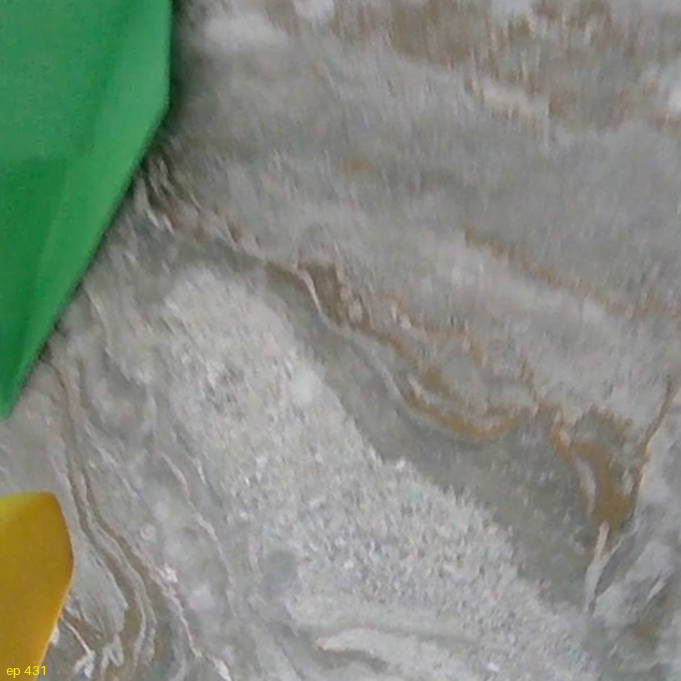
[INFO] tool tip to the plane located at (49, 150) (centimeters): 23.2
